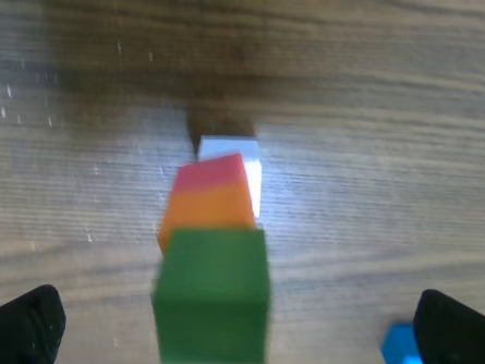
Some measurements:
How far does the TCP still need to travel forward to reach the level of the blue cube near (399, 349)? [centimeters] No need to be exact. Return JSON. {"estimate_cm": 7}
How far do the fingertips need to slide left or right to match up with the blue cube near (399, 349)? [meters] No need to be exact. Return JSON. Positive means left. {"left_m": -0.10}
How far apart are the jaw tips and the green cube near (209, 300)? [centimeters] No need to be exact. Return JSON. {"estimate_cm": 3}
